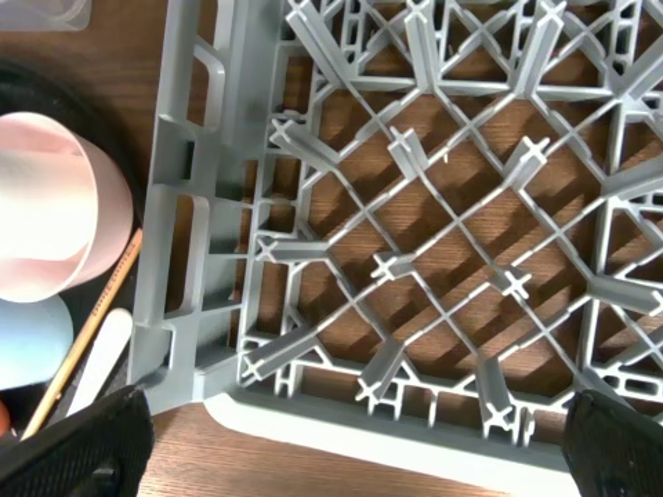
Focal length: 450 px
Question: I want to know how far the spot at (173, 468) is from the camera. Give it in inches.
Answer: About 12.9 in

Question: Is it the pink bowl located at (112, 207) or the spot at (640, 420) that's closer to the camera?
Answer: The spot at (640, 420)

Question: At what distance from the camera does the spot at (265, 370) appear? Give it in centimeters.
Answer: About 20.7 cm

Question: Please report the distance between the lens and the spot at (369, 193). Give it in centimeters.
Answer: About 28.4 cm

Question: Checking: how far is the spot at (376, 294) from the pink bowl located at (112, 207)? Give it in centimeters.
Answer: About 17.9 cm

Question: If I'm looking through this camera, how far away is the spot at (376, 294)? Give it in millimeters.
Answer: About 282 mm

